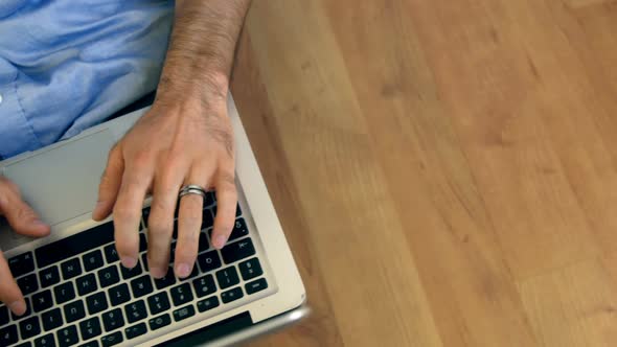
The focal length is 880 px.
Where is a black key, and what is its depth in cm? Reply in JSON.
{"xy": [74, 245], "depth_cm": 72.9}
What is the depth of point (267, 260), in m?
0.72
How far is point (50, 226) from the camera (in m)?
0.73
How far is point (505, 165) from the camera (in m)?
0.91
